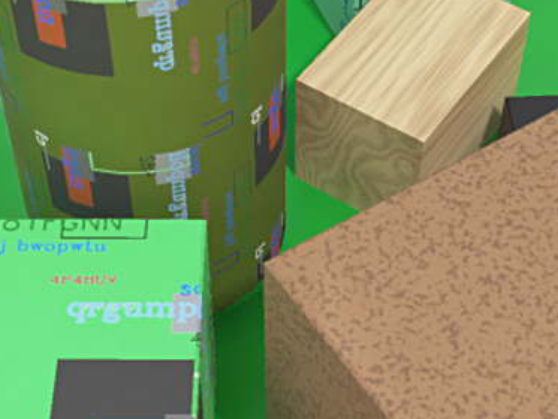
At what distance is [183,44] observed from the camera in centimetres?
29.9

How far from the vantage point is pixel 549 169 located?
0.293 metres

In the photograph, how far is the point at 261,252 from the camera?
37.9 cm

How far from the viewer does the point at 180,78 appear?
306 millimetres

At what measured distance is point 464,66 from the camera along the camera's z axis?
39.1cm
